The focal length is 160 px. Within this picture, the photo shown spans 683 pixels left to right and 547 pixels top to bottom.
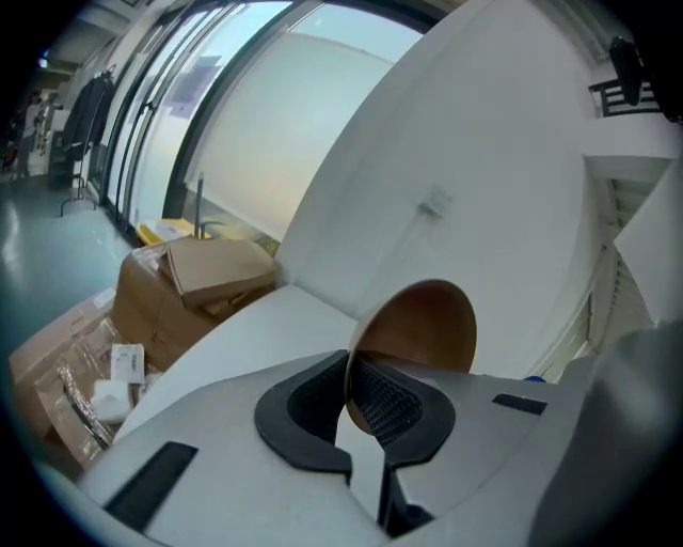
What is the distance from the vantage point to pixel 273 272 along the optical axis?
1.503ft

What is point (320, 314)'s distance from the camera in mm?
506

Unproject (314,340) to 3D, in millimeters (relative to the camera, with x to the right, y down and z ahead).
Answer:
(-81, 176, 399)

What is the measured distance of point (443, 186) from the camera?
1.474ft

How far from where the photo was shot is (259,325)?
339 millimetres

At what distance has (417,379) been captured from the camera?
0.065 m

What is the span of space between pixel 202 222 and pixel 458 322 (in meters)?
0.830

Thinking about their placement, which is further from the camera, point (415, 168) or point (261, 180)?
point (261, 180)

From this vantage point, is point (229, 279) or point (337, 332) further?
point (337, 332)

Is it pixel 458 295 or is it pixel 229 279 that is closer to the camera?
pixel 458 295

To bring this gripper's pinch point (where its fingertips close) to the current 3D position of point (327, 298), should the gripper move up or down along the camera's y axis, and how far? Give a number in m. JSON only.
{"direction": "down", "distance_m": 0.042}

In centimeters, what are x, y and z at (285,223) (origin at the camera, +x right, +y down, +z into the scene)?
(-32.7, -26.8, 83.1)

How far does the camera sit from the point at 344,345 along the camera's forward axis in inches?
17.39

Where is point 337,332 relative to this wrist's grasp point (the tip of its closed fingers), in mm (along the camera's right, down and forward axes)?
(-31, 130, 365)

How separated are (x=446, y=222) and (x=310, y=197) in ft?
1.511

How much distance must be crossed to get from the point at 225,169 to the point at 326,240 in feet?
2.763

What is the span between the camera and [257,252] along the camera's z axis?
0.486 metres

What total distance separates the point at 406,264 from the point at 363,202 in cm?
25.6

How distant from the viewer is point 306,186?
76.0 centimetres

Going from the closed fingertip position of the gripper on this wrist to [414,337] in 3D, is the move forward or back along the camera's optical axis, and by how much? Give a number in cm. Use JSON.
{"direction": "forward", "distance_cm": 2.1}

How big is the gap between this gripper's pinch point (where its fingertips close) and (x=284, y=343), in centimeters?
29.2

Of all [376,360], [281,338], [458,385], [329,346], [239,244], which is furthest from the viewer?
[239,244]

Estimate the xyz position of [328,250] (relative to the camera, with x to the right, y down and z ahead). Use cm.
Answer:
(-5.7, -7.4, 53.0)

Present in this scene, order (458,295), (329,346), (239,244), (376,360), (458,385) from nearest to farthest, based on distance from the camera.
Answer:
(458,385) → (376,360) → (458,295) → (329,346) → (239,244)

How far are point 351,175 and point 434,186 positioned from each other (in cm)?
27.3

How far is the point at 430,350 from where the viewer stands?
0.425ft

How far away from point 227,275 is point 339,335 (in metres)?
0.352
